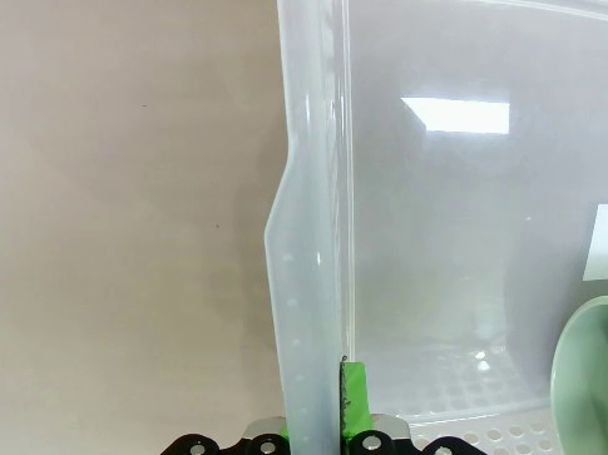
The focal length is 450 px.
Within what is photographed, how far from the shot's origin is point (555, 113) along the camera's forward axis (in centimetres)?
15.3

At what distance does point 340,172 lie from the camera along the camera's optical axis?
0.163 m

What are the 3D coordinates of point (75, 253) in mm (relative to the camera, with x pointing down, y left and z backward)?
(10, 99, -180)

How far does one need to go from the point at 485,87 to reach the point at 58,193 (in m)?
0.172

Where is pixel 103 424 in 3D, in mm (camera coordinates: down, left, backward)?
(108, 113, -220)

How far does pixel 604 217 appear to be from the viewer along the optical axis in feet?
0.549

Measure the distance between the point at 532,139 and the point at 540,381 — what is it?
0.409 feet

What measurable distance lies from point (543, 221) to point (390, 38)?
9.5 cm

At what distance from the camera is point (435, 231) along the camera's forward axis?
0.171m

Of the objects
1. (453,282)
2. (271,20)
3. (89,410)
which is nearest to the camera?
(271,20)

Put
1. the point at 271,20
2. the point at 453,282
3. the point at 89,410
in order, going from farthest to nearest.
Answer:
the point at 89,410 → the point at 453,282 → the point at 271,20

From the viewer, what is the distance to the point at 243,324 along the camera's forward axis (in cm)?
18.9

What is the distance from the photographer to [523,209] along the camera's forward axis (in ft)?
0.548

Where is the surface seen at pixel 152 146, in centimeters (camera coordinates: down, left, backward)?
(-3.1, 5.6, -16.1)

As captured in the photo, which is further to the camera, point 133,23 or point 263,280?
point 263,280

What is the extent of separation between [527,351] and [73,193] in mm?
214

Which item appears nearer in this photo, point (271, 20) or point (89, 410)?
point (271, 20)

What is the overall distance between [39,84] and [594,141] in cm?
22.2

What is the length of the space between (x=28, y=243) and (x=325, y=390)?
15.2 cm

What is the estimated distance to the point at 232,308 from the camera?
0.187 meters

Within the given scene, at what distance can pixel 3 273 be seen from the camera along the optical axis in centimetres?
18.6

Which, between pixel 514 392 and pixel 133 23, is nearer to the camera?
pixel 133 23

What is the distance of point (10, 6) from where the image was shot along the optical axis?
13.9 cm
